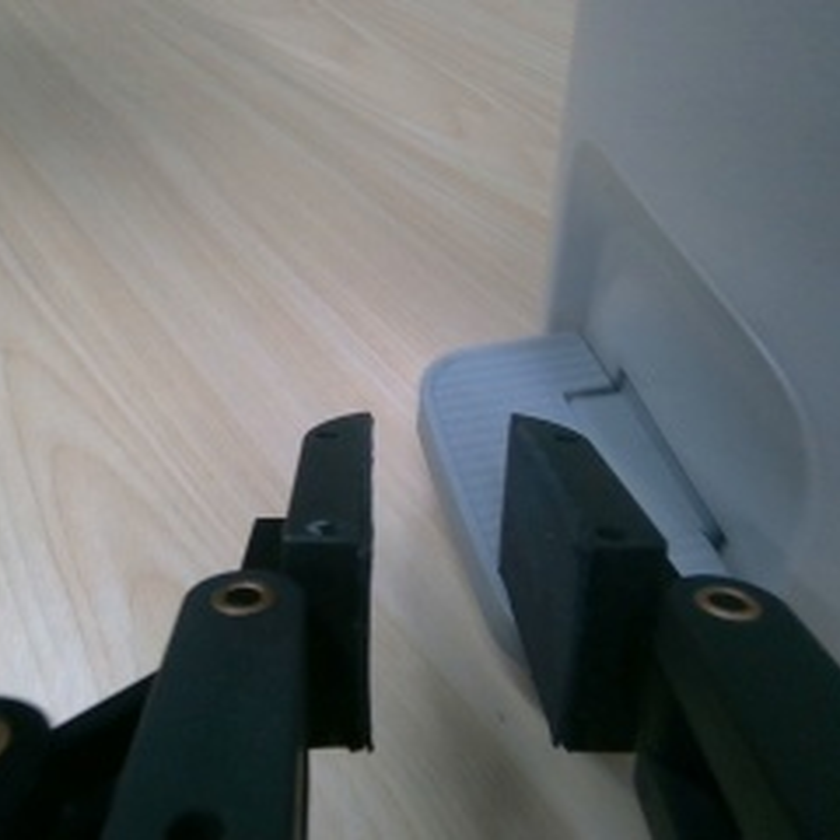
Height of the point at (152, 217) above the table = 0.0 centimetres.
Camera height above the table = 13.8 centimetres.
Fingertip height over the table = 4.9 centimetres.
